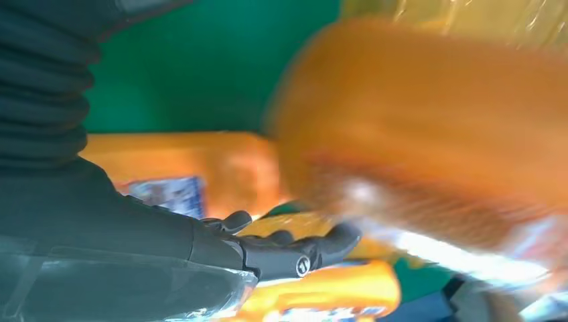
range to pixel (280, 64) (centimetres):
24.2
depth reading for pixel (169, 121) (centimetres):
25.3
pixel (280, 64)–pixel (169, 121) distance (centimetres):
10.9
